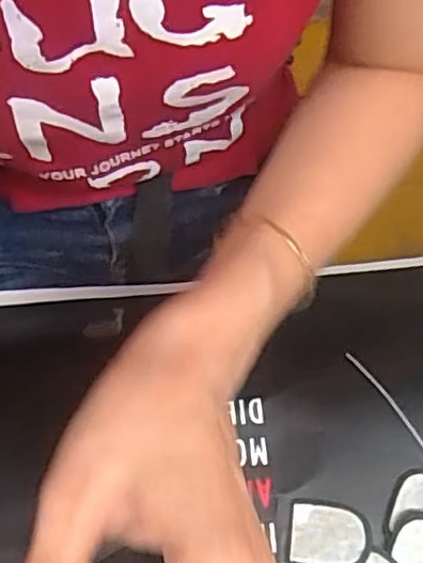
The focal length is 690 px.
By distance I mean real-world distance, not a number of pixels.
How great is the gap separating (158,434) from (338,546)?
0.120m

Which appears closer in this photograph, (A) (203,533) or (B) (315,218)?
(A) (203,533)

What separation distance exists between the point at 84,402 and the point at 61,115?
0.145 m

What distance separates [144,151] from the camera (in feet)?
1.189

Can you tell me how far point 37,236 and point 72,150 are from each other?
4.55 inches

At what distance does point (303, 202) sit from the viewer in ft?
0.955

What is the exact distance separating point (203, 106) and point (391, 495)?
0.200 metres

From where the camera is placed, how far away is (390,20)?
0.316m

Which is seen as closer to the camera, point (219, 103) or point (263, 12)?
point (263, 12)

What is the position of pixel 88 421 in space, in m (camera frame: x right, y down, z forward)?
(-0.040, 0.045, 0.219)

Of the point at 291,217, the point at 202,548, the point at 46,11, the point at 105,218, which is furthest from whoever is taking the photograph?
the point at 105,218

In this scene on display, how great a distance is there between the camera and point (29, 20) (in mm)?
256

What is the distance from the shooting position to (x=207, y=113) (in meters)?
0.346

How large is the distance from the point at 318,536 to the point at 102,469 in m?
0.126

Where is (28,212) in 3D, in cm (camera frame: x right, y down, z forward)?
(-11.6, -4.4, 43.9)

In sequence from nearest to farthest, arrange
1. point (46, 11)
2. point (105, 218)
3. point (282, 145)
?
point (46, 11) < point (282, 145) < point (105, 218)

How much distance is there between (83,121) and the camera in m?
0.320

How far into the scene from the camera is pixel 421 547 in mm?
286

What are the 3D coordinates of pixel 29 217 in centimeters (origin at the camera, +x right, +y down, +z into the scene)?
(-11.6, -4.1, 43.9)

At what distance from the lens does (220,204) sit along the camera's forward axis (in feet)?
1.476

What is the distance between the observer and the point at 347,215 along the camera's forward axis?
30.2 cm

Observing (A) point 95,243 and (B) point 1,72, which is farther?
(A) point 95,243

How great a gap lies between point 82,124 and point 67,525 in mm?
189
